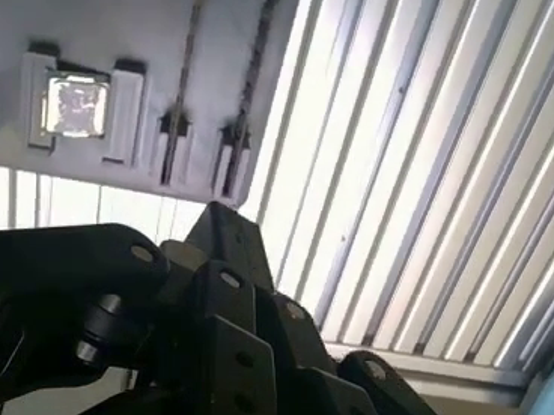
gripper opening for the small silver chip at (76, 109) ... 3 cm
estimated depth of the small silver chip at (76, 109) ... 33 cm
